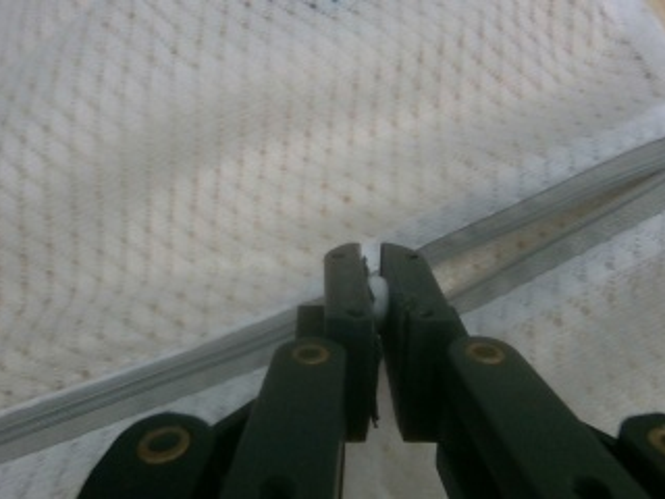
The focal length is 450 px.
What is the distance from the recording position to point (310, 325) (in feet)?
0.265

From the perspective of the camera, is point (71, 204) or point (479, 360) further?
point (71, 204)

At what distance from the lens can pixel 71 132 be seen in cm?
13.0

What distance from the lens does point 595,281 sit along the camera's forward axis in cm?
12.9

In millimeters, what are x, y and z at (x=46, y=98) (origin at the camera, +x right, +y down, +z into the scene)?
(-85, -45, 132)

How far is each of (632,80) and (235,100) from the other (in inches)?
4.97

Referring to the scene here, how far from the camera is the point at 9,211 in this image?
0.127 m

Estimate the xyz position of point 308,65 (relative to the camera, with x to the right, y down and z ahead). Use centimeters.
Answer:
(-0.7, -5.7, 13.9)

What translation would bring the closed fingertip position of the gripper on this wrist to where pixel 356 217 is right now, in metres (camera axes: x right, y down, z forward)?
(-0.001, -0.016, 0.022)

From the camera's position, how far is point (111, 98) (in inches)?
5.24

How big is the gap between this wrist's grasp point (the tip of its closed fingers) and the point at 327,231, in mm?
26

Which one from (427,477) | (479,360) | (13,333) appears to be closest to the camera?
(479,360)

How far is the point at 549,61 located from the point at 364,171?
0.234 feet

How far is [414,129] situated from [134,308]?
9.9cm

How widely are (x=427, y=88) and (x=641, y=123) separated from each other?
6.7 centimetres

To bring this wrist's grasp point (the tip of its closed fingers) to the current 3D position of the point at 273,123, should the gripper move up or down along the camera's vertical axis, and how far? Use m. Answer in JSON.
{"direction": "up", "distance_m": 0.045}

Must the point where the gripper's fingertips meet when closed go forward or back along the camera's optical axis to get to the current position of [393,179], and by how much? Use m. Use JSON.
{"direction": "forward", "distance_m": 0.024}

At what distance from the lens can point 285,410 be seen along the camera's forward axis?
56mm

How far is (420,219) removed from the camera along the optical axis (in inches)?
5.24

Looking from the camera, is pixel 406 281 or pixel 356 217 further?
pixel 356 217

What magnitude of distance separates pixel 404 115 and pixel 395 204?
0.096 ft

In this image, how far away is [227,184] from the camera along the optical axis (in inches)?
5.28

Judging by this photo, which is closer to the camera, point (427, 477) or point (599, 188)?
point (427, 477)

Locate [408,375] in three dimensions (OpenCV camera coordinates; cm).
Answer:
(1.2, 2.0, 7.4)

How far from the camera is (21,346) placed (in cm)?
12.4

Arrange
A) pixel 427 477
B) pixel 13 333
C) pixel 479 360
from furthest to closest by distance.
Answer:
pixel 13 333
pixel 427 477
pixel 479 360
